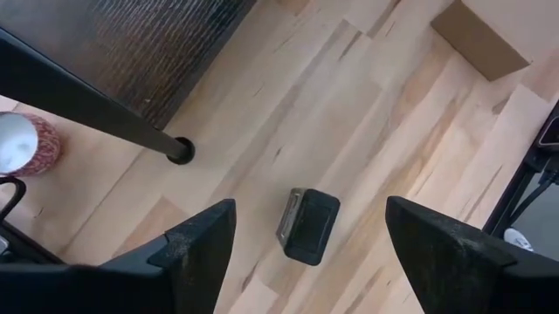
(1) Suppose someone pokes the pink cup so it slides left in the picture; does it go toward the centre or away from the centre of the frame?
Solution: away from the centre
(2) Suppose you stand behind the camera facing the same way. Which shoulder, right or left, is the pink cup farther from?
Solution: right
